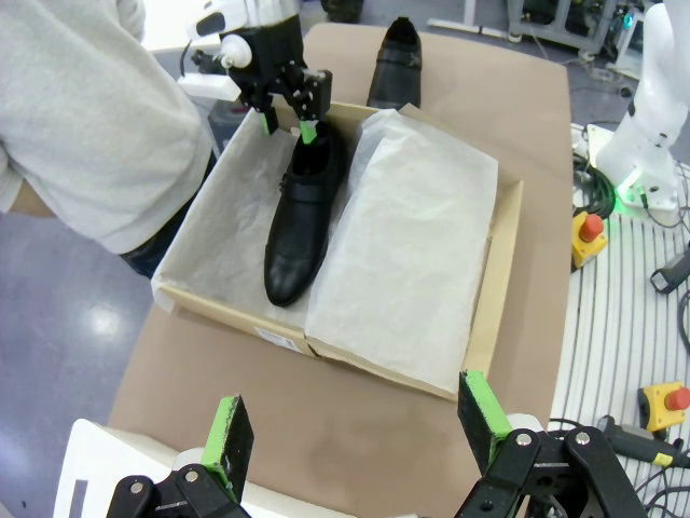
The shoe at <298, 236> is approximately 7.0 cm in width.
